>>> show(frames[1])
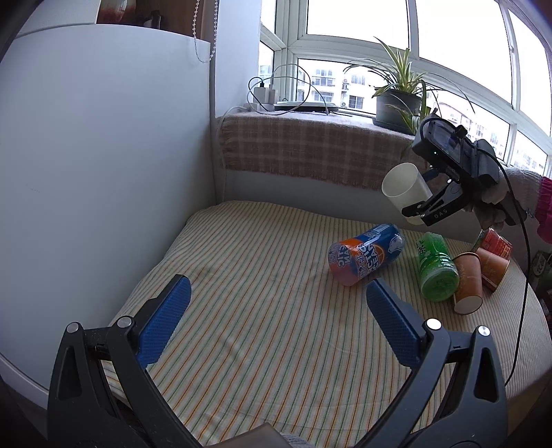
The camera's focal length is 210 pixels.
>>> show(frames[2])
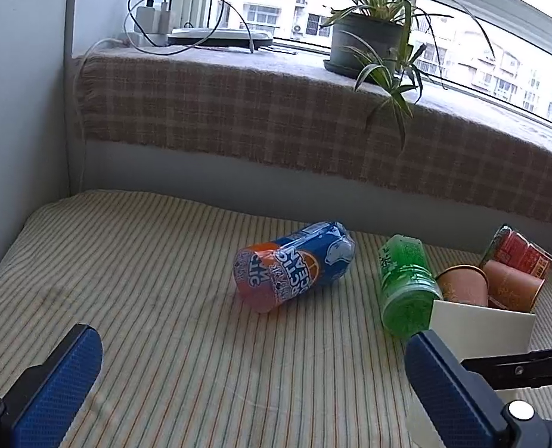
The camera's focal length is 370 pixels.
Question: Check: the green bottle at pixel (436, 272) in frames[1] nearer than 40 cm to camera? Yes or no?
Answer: yes

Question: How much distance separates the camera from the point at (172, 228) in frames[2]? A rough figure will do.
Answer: 49 cm

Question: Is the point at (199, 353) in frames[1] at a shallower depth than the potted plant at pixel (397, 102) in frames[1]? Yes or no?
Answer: yes

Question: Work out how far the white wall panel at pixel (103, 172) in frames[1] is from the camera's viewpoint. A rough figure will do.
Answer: 22 cm

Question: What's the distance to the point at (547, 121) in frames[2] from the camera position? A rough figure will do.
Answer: 124 cm

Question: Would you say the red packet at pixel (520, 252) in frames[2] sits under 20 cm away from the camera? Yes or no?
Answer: no

